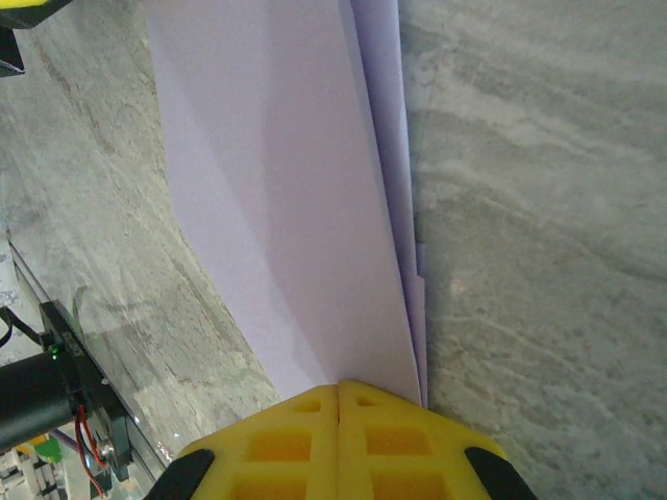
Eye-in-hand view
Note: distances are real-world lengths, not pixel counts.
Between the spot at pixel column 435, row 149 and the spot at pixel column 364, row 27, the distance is 2.3 cm.
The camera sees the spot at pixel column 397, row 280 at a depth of 7.3 cm.
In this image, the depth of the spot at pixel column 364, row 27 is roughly 6.5 cm.
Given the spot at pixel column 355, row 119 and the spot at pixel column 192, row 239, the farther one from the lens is the spot at pixel column 192, row 239.
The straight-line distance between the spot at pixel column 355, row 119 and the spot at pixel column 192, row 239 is 8.4 cm.
